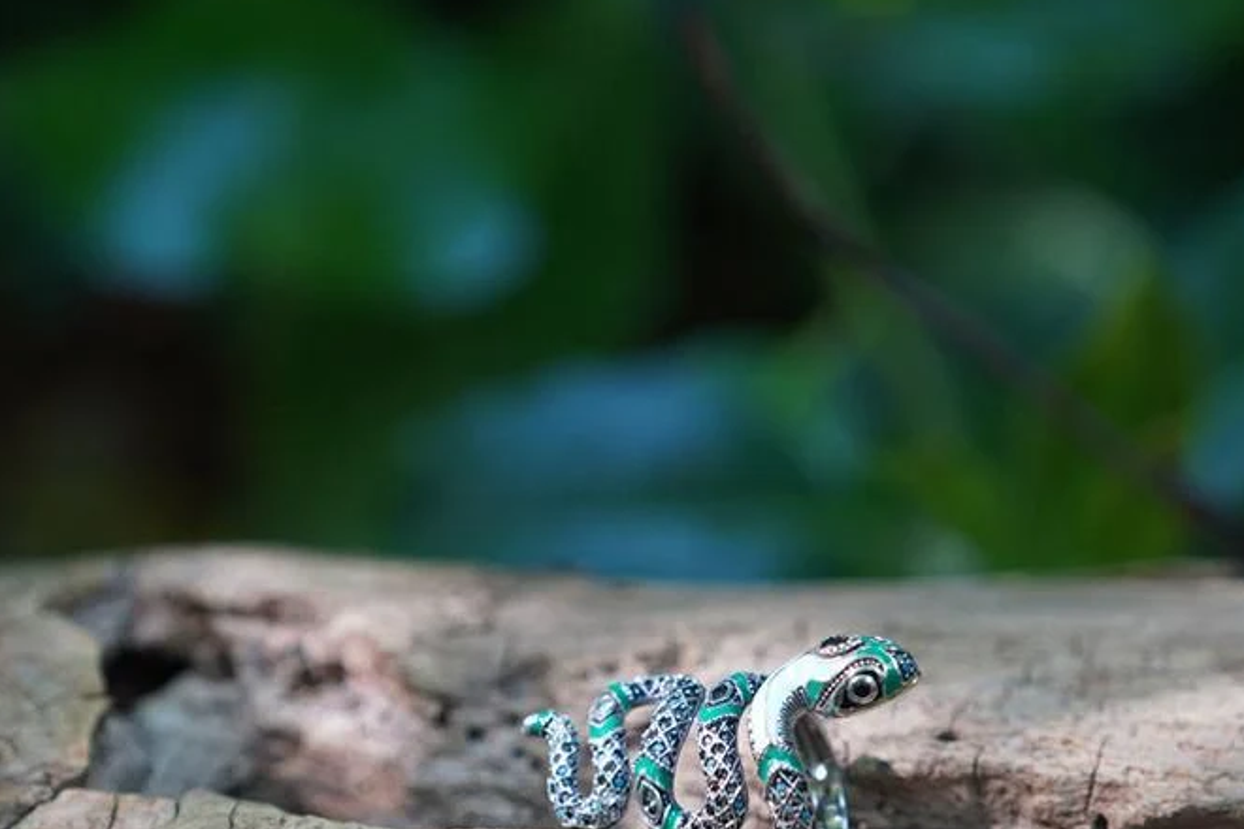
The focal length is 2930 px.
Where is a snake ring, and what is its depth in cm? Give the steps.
Position in the image: (719, 748)
Edges: (549, 779), (918, 677)
Span in pixels = sqrt((918 - 549)^2 + (779 - 677)^2) = 383 px
Actual span: about 3.7 cm
Distance = focal length * actual span / span in pixels = 2930 * 3.7 / 383 = 28.3 cm
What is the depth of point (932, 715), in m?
0.30
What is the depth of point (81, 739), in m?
0.30
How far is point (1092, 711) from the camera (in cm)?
29.8
